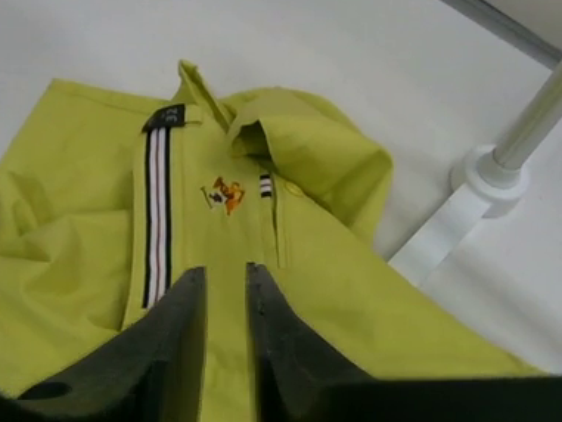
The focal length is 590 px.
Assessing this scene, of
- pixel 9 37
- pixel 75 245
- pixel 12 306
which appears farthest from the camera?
pixel 9 37

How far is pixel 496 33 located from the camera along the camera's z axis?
24.63 inches

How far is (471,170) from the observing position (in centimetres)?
48.6

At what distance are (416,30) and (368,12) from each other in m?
0.055

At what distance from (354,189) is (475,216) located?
0.111 m

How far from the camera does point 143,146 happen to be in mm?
439

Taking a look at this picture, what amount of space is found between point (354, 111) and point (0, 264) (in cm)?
33.8

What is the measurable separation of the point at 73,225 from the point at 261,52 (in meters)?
0.276

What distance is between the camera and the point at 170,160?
16.97 inches

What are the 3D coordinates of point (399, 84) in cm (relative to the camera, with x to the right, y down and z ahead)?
(11.4, -12.3, 57.3)

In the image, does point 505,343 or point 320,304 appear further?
point 505,343

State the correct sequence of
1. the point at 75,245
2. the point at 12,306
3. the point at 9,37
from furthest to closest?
1. the point at 9,37
2. the point at 75,245
3. the point at 12,306

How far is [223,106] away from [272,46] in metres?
0.148

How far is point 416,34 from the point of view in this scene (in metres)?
0.614

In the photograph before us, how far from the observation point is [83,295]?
1.288 ft

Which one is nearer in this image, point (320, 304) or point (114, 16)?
point (320, 304)

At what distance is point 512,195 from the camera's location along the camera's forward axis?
1.562 ft

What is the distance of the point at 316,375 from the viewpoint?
0.260 ft

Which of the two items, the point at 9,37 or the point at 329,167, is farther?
the point at 9,37

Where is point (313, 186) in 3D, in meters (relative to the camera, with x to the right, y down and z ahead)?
(0.023, -0.017, 0.416)

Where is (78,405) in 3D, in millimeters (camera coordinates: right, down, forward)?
(-23, 22, 65)

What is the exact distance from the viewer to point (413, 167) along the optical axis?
51.8 cm

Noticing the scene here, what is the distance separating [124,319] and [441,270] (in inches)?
9.60
